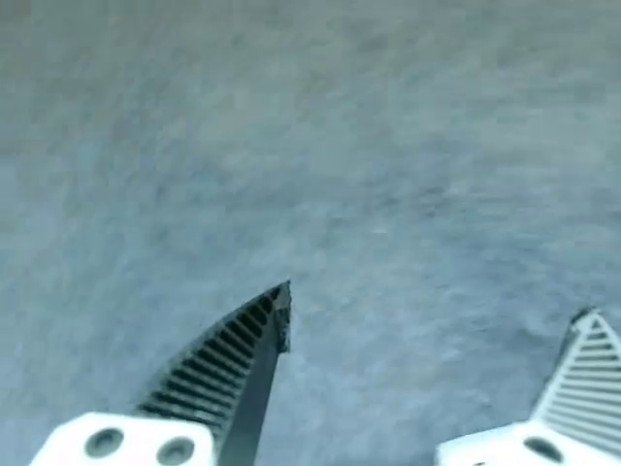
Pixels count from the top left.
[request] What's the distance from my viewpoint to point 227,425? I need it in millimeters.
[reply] Roughly 83 millimeters
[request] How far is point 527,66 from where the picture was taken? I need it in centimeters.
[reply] Roughly 25.1 centimeters
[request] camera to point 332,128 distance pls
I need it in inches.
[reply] Roughly 10.6 inches
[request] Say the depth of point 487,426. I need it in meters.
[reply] Roughly 0.218 meters
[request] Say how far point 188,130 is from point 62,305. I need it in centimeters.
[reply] Roughly 14.0 centimeters
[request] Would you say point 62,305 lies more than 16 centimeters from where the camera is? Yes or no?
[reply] Yes
